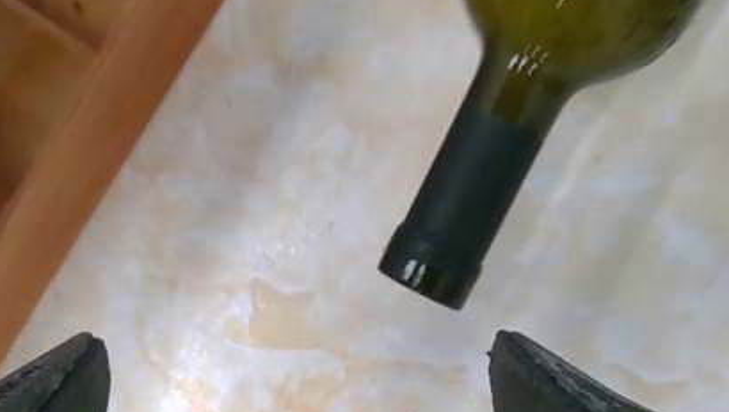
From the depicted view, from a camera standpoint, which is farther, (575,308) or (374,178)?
(374,178)

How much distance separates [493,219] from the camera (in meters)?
0.231

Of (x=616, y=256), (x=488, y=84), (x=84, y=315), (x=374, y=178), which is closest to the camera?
(x=488, y=84)

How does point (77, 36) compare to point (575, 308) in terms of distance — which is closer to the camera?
point (575, 308)

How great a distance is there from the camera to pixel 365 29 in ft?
1.117

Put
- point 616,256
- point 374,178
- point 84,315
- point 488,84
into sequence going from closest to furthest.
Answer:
1. point 488,84
2. point 616,256
3. point 374,178
4. point 84,315

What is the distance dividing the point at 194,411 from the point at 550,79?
8.16 inches

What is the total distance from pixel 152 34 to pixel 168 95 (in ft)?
0.131

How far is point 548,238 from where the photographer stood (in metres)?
0.307

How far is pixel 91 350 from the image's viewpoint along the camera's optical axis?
0.430ft

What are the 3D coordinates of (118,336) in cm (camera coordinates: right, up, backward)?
(-11.4, -6.0, -34.6)

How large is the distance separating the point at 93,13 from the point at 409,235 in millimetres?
228

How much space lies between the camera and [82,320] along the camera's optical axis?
352mm

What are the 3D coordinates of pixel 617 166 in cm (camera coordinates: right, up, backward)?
(9.8, 1.5, -30.5)

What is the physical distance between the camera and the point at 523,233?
309 millimetres

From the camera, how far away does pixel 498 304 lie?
1.007 feet

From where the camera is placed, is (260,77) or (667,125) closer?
(667,125)

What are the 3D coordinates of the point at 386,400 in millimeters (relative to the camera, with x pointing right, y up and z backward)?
(9, -80, -311)

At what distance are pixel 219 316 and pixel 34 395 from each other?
233 mm

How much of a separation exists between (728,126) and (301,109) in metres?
0.171

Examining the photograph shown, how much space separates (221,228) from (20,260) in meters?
0.089

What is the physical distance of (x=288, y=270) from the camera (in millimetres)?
331

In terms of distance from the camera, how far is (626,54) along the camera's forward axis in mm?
231
